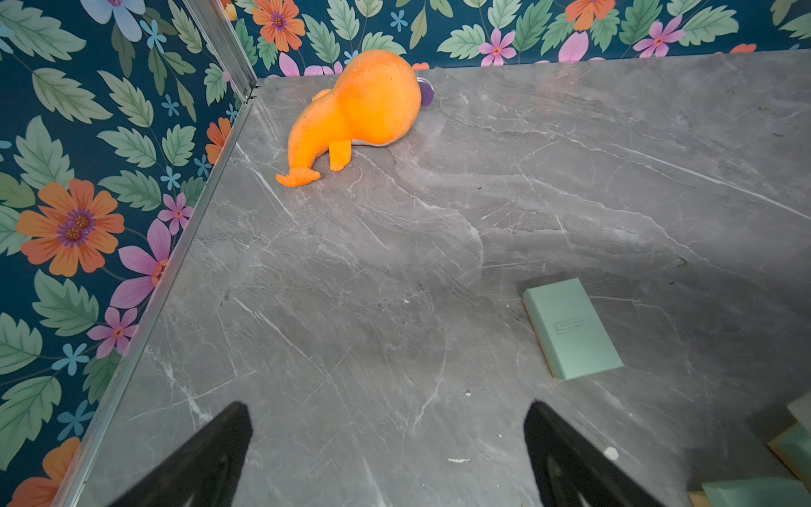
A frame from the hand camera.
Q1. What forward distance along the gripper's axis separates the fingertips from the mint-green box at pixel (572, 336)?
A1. Roughly 14.2 centimetres.

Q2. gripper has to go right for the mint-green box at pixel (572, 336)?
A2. yes

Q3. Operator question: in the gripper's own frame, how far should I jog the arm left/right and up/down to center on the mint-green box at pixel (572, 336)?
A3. Right 16.9 centimetres / down 9.6 centimetres.

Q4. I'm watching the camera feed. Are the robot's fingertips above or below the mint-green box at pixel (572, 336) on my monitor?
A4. Below.

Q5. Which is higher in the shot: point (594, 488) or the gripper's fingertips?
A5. The gripper's fingertips.

